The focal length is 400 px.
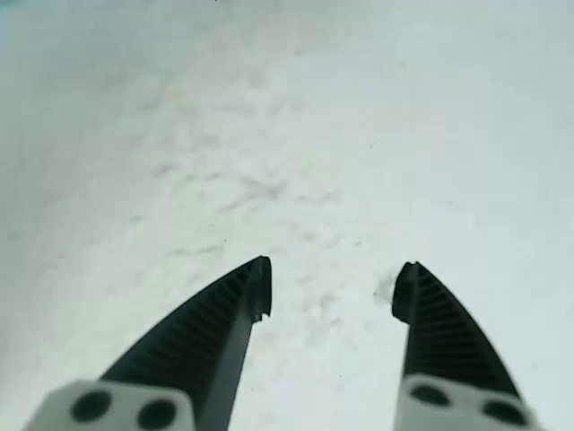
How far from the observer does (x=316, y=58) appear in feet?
0.884

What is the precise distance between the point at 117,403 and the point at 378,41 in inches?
10.70

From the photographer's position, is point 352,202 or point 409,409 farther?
point 352,202

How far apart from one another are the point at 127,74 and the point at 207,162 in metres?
0.068

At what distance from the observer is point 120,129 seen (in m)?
0.243

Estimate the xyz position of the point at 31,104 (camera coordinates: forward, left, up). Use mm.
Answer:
(227, 148, 62)

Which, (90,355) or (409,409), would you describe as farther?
(90,355)

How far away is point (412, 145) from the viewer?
302 mm

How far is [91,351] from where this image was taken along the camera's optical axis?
0.262m

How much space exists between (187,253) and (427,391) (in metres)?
0.214

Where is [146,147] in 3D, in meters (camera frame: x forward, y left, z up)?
(0.249, 0.092, 0.042)

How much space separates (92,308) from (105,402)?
0.207 meters

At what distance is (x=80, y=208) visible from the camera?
9.63 inches

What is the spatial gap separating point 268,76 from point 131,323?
0.604 feet

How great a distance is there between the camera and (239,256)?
0.278 meters

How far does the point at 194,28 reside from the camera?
0.244 metres

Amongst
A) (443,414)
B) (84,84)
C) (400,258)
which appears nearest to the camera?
(443,414)

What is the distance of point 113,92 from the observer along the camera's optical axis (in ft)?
0.781

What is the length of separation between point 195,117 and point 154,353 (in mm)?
190

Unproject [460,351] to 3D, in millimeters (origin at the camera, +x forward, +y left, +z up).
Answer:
(89, -36, -30)

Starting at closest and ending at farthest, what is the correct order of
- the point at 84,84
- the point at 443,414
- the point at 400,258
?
1. the point at 443,414
2. the point at 84,84
3. the point at 400,258

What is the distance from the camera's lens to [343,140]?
28.5 centimetres
